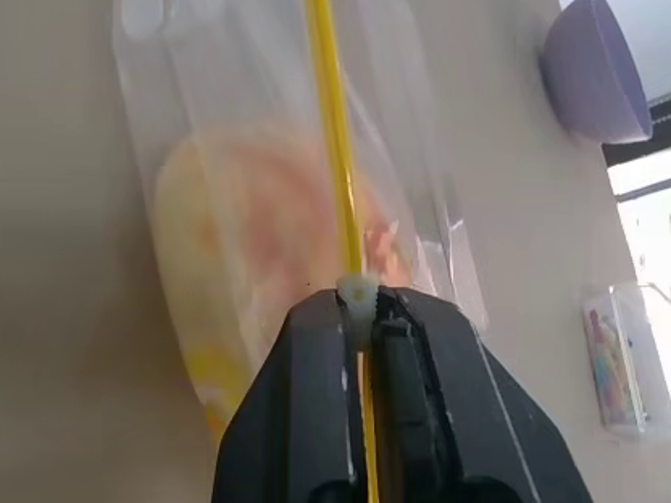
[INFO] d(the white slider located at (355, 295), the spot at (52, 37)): 11.0 centimeters
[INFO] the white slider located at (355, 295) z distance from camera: 9.3 centimeters
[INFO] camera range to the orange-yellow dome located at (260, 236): 14.3 centimeters
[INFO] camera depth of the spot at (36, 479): 11.9 centimeters
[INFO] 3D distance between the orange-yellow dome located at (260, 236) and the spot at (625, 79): 53.7 centimeters
